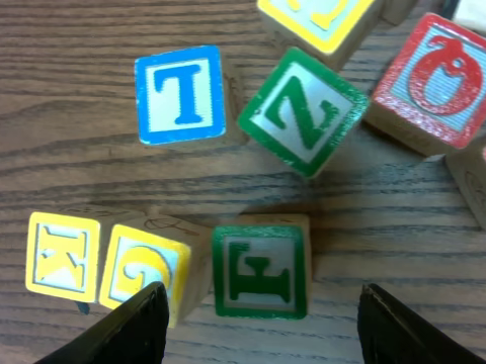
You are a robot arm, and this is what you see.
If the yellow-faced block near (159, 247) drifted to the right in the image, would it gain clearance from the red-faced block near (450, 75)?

No

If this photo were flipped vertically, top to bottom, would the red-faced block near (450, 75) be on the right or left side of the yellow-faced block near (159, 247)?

Right

